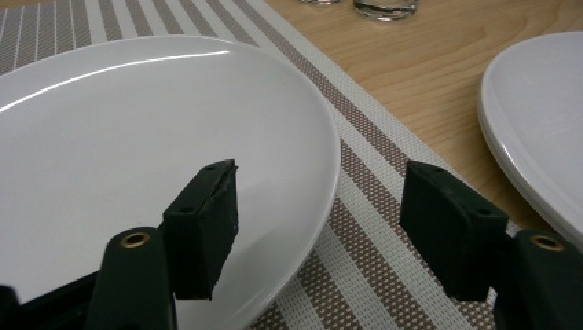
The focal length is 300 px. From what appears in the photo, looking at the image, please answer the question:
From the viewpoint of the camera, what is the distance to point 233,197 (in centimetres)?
9.0

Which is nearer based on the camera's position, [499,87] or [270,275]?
[270,275]

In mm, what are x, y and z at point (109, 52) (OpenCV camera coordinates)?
(-118, -73, 190)

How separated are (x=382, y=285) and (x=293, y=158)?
0.07 meters

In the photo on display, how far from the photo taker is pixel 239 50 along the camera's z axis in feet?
0.62

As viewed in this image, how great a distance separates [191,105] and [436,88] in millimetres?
154

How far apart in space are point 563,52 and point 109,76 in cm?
28.4

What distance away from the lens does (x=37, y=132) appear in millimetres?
159

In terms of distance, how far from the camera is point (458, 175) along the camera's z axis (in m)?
0.15

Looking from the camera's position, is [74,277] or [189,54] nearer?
[74,277]

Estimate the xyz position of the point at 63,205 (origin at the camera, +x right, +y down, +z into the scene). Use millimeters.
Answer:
(-100, 17, 130)

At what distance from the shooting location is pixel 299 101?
16.1 centimetres

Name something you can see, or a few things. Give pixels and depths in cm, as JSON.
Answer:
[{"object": "white plate", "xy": [139, 124], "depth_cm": 16.4}]

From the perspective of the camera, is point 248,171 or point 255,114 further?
point 255,114

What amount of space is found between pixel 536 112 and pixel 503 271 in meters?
0.15

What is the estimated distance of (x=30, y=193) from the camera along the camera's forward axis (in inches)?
5.27

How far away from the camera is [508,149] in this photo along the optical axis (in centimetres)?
12.4

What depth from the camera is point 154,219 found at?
0.13 metres
